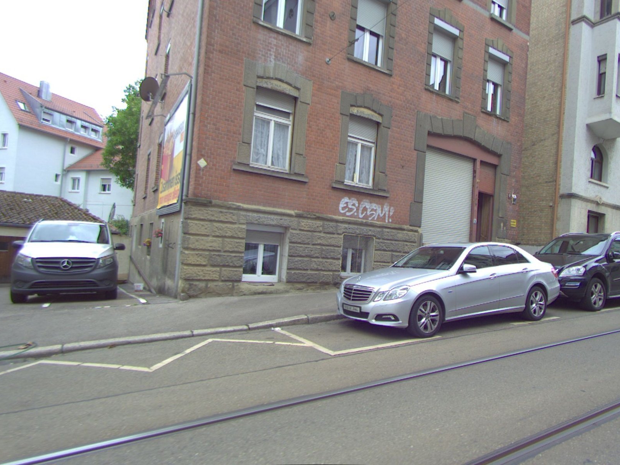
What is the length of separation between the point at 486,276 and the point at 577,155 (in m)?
12.9

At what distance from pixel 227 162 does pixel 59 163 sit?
1383 inches

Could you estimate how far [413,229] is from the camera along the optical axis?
11.2 meters

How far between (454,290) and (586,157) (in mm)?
14627

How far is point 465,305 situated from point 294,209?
14.9 ft

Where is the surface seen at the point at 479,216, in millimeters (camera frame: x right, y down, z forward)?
(6124, -541, 13625)

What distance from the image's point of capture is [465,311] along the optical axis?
633 cm

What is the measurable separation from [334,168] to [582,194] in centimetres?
1259

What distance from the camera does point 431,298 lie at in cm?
591

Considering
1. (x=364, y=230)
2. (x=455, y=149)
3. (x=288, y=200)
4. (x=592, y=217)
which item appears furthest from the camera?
(x=592, y=217)

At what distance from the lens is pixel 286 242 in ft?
30.2

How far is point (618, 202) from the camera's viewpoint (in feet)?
58.0

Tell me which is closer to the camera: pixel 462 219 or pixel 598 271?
pixel 598 271

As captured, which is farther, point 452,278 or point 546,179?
point 546,179

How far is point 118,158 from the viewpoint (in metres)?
28.6

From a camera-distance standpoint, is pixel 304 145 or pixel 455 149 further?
pixel 455 149

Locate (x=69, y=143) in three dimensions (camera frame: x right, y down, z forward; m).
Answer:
(-22.77, -8.07, 36.95)

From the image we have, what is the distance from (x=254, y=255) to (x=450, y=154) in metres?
7.22

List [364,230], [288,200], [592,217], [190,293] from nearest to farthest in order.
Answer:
[190,293] → [288,200] → [364,230] → [592,217]

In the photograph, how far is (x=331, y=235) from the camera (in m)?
9.77

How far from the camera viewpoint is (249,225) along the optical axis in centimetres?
897

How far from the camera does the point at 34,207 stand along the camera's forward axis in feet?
64.9

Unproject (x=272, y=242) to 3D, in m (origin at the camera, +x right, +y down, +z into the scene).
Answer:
(-0.95, 0.25, 9.76)
